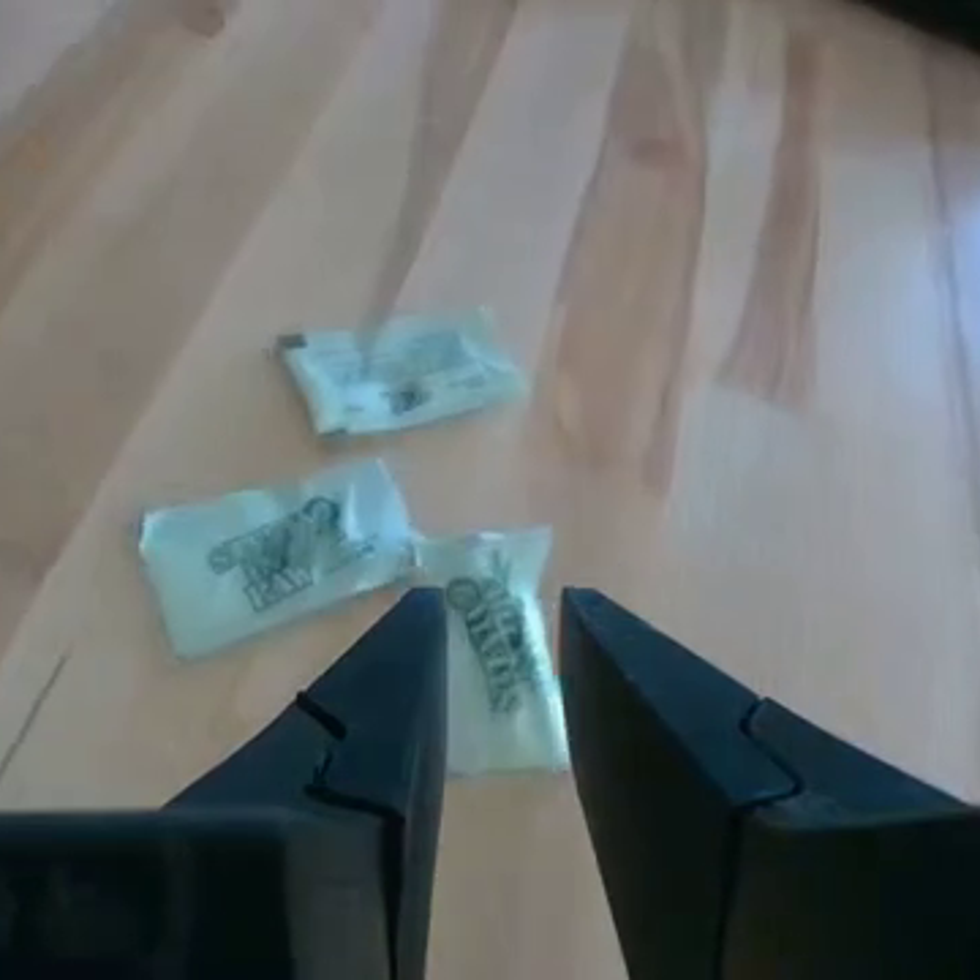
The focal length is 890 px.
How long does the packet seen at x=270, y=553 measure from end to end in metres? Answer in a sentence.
Taking its longest dimension, the packet seen at x=270, y=553 measures about 0.061 meters.
